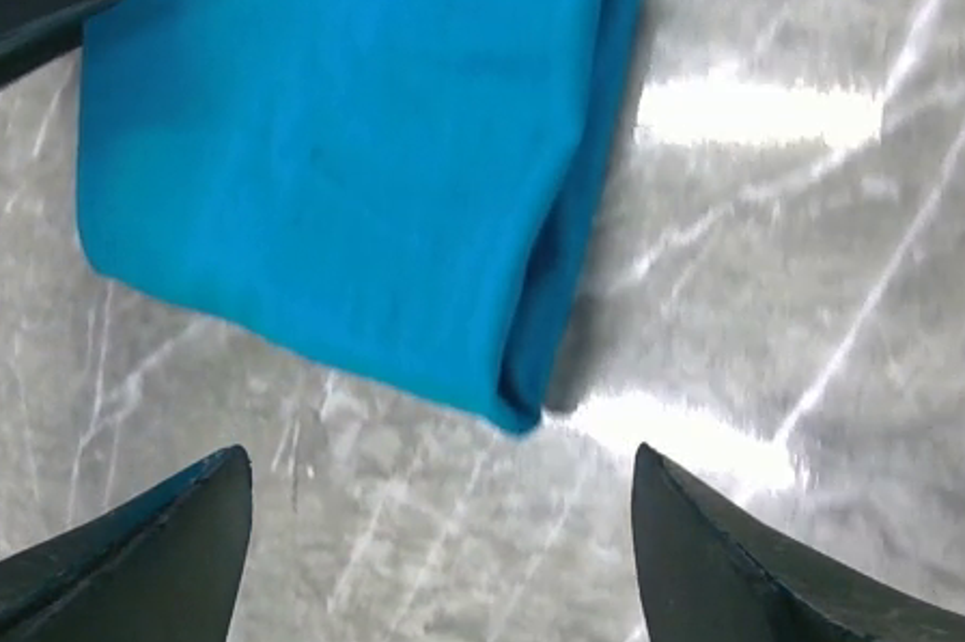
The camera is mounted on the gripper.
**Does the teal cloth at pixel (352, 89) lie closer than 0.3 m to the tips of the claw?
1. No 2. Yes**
2

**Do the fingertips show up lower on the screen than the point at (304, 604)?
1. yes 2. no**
2

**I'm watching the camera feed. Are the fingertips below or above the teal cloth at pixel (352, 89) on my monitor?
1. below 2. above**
1

